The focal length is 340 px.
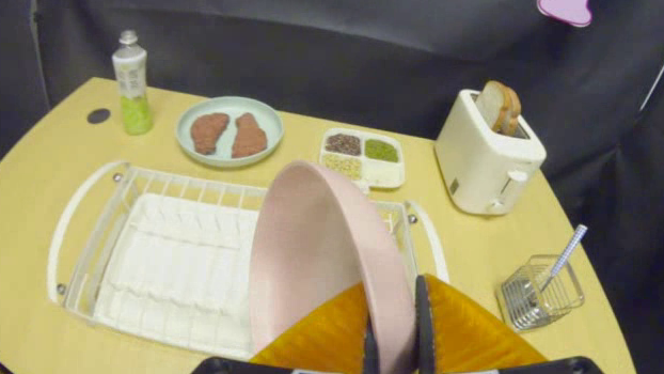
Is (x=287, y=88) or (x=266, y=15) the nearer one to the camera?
(x=266, y=15)

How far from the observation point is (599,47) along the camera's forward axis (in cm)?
59.7

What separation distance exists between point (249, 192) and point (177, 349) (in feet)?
0.87

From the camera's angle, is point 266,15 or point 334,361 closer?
point 334,361

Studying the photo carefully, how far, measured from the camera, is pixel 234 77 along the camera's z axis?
2.474 feet

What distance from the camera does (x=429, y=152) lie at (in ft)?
2.32

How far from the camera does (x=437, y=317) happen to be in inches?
4.48

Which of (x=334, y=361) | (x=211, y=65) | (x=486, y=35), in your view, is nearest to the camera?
(x=334, y=361)

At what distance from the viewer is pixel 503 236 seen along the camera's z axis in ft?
1.77

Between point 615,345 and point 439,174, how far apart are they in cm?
50.7

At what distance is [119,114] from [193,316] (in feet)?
1.82

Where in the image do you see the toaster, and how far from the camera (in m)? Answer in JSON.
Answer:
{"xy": [487, 156], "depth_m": 0.491}

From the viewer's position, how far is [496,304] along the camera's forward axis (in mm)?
428

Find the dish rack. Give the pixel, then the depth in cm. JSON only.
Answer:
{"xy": [159, 264], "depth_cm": 40.2}

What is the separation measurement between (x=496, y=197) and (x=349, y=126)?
0.38 meters

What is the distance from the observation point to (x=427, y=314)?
116 mm

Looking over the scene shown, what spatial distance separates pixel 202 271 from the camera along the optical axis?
16.05 inches

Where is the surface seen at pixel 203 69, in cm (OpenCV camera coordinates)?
(-32.2, -30.3, 74.0)

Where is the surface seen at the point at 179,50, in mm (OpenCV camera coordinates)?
(-383, -348, 704)
